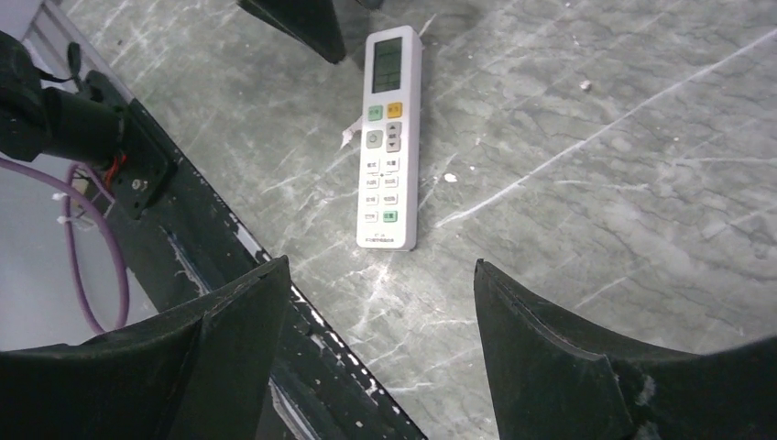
Follow the gripper's pointing line: does it get within 3 centimeters of the white remote control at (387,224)?
a. No
b. Yes
Answer:
a.
How far does the arm still need to advance before the fingertips are even with the white remote control?
a. 2.1 centimeters
b. 4.0 centimeters
c. 1.1 centimeters
d. 7.7 centimeters
Answer:
d.
